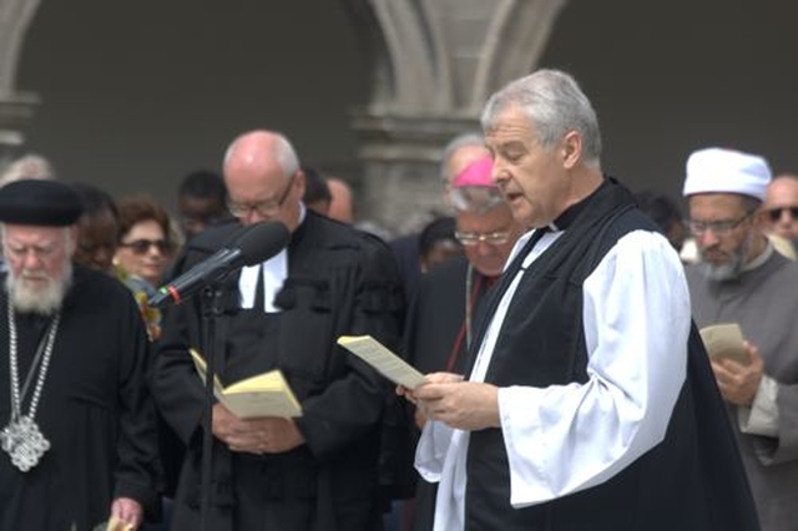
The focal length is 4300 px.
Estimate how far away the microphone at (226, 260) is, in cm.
1100.0
